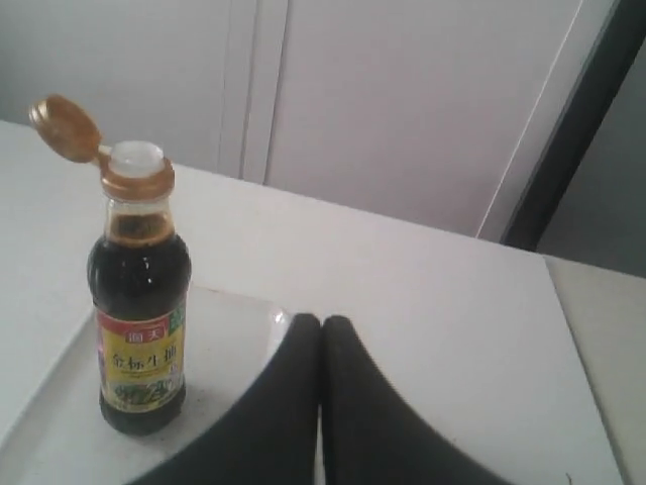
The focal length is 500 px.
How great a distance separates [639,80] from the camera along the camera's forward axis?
3.132ft

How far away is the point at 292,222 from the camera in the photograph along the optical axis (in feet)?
2.308

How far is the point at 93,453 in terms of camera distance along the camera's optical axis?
390 mm

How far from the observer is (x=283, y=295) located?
575mm

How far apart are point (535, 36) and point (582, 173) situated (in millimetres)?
303

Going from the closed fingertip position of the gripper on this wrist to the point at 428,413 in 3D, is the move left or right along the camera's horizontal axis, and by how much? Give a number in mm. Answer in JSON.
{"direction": "right", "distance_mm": 102}

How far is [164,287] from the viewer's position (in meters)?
0.328

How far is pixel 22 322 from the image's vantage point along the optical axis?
0.481 metres

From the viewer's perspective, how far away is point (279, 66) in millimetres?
1130

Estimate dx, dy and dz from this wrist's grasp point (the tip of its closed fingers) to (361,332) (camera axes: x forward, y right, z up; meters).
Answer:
(0.428, 0.045, -0.091)

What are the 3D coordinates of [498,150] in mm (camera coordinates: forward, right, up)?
(1140, 402, 161)

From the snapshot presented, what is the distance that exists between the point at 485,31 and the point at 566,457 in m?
0.826

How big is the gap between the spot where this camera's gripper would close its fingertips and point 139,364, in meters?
0.275

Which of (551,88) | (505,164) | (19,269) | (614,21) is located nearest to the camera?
(19,269)

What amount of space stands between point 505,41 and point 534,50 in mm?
61

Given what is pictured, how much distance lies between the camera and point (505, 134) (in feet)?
3.673

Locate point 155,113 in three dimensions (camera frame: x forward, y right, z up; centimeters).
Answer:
(124.6, -41.3, 26.7)

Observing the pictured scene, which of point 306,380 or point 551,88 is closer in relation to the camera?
point 306,380

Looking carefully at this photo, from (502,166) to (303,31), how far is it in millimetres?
543

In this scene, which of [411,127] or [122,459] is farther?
[411,127]

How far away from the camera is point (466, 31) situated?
3.364 feet

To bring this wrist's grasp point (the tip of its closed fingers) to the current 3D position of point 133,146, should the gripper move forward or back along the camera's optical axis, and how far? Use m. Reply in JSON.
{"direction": "forward", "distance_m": 0.185}

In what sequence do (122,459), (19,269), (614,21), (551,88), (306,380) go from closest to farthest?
(306,380) → (122,459) → (19,269) → (614,21) → (551,88)

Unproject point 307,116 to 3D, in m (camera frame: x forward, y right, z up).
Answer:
(1.179, -0.034, 0.247)

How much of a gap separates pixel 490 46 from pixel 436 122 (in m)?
0.188

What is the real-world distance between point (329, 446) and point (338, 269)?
0.542 m

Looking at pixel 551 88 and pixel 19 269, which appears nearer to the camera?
pixel 19 269
